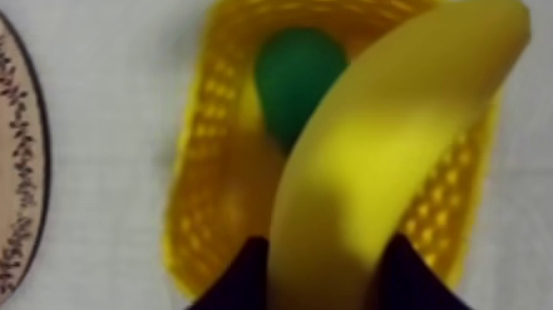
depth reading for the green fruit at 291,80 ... 30.9cm
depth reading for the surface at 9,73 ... 34.5cm
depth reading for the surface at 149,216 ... 36.9cm
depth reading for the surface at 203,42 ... 25.2cm
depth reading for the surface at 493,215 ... 37.3cm
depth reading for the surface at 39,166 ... 34.9cm
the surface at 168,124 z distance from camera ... 36.4cm
